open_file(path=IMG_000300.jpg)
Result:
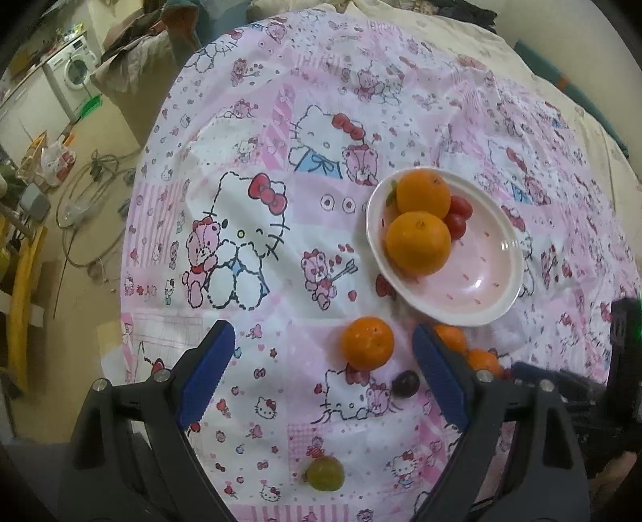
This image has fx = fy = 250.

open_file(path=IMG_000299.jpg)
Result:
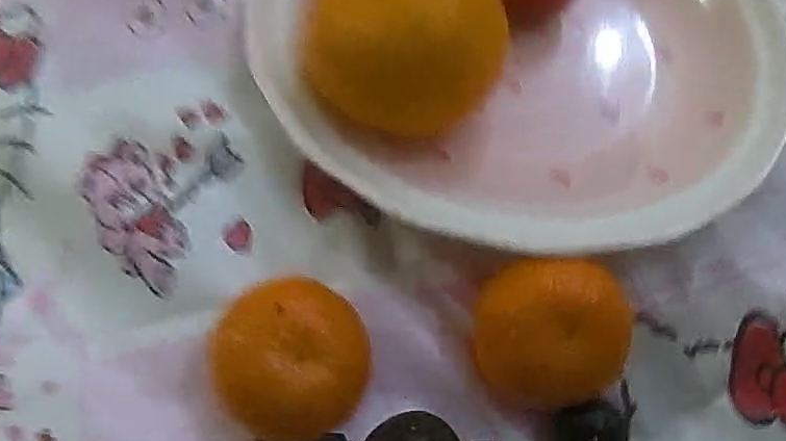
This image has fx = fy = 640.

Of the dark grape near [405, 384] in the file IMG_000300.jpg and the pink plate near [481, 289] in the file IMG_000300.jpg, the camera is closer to the dark grape.
